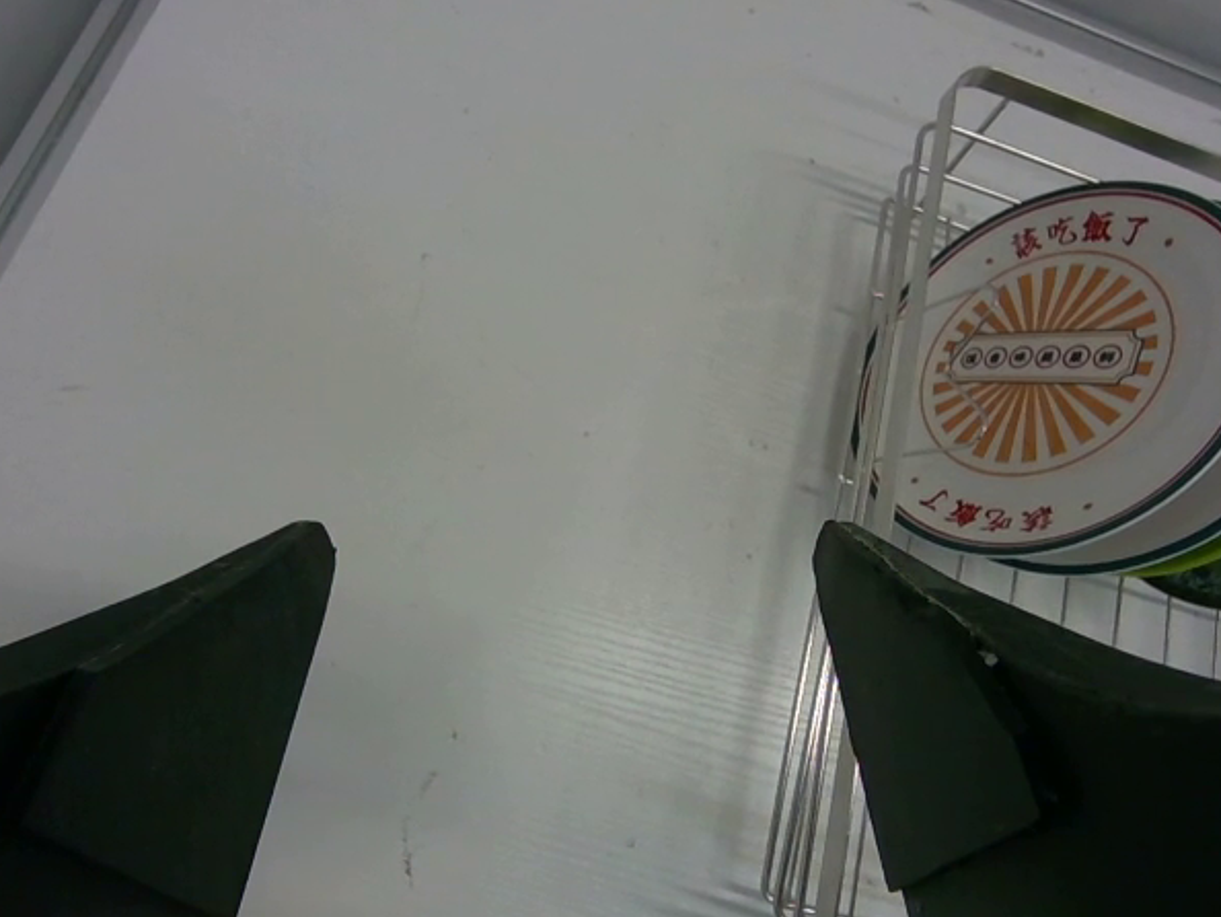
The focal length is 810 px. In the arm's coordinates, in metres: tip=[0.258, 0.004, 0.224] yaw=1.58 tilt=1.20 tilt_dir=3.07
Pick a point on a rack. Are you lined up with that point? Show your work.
Rack: pixel (825, 891)
Going straight down, the gripper lands at: (489, 638)
Offset right in the image ≈ 0.123 m
Offset up in the image ≈ -0.096 m
Image right, in the arm's axes = (cos(yaw), sin(yaw)) = (cos(1.58), sin(1.58)) = (-0.009, 1.000)
Image up, in the arm's axes = (-sin(yaw), cos(yaw)) = (-1.000, -0.009)
Move = offset right × image right + offset up × image up = 0.123 × (-0.009, 1.000) + (-0.096) × (-1.000, -0.009) = (0.095, 0.124) m
New position = tip + move = (0.258, 0.004) + (0.095, 0.124) = (0.353, 0.128) m
Distance to move = √(0.095² + 0.124²) = 0.156 m
Lined up (within 0.02 m)? 0.156 ≥ 0.02, so no
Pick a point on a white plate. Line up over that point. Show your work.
White plate: pixel (1084, 383)
Going straight down, the gripper lands at: (489, 638)
Offset right in the image ≈ 0.234 m
Offset up in the image ≈ 0.096 m
Image right, in the arm's axes = (cos(yaw), sin(yaw)) = (cos(1.58), sin(1.58)) = (-0.009, 1.000)
Image up, in the arm's axes = (-sin(yaw), cos(yaw)) = (-1.000, -0.009)
Move = offset right × image right + offset up × image up = 0.234 × (-0.009, 1.000) + 0.096 × (-1.000, -0.009) = (-0.098, 0.233) m
New position = tip + move = (0.258, 0.004) + (-0.098, 0.233) = (0.160, 0.237) m
Distance to move = √((-0.098)² + 0.233²) = 0.253 m
Lined up before moving (within 0.02 m)? 0.253 ≥ 0.02, so no
